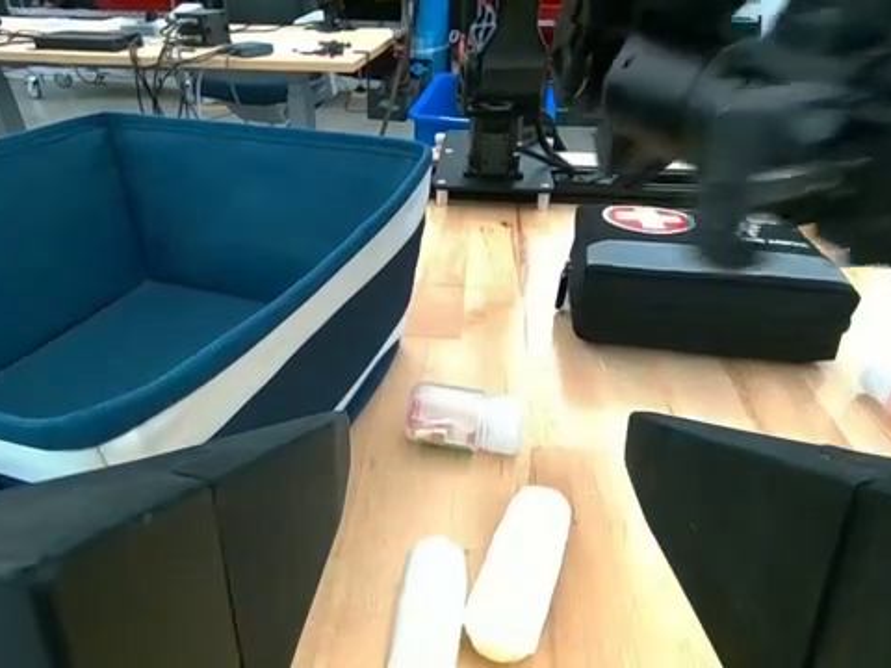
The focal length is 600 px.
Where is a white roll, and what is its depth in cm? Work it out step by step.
Pixel: (511, 596)
Endpoints: (484, 562), (555, 586)
Size in pixels = sqrt((555 - 484)^2 + (586 - 562)^2) = 75 px
Physical size ≈ 3.1 cm
Distance from the camera = focal length * physical size / size in pixels = 600 * 3.1 / 75 = 24.8 cm
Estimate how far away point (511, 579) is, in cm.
24.9
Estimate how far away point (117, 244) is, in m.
0.458
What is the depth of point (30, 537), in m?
0.045
